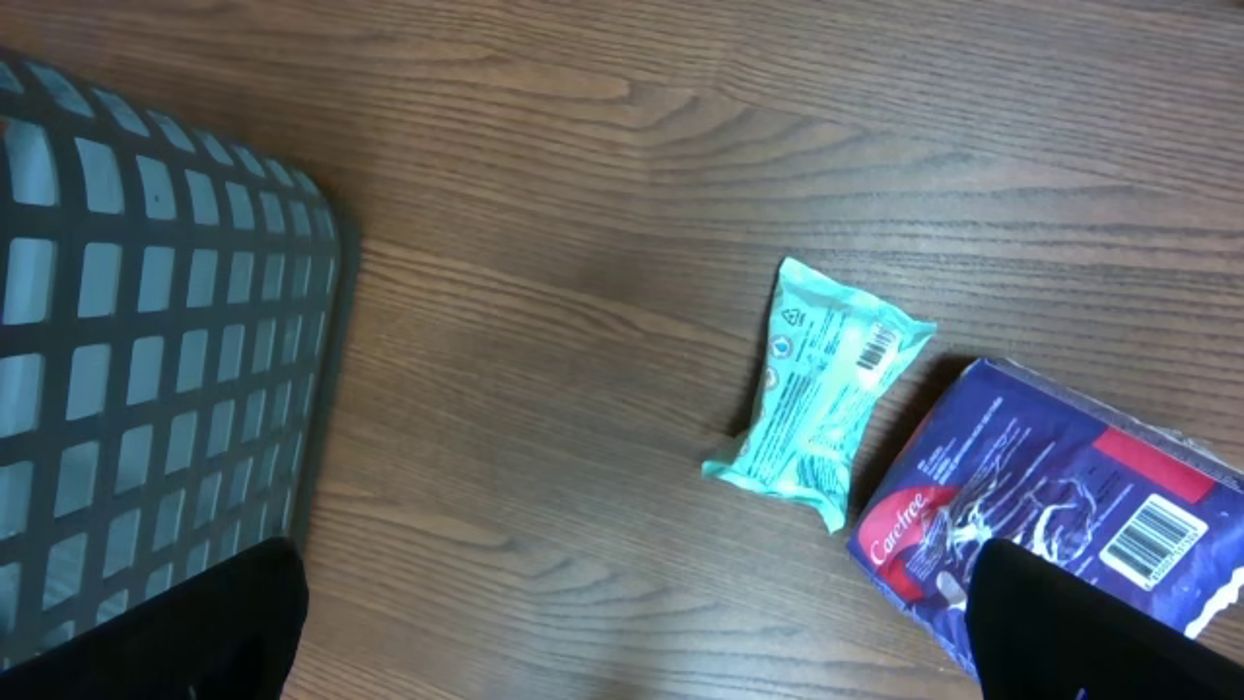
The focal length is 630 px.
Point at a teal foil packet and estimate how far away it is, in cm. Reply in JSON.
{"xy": [817, 397], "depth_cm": 32.7}
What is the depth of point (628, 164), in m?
0.362
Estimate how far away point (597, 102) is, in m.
0.361
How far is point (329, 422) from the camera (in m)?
0.415
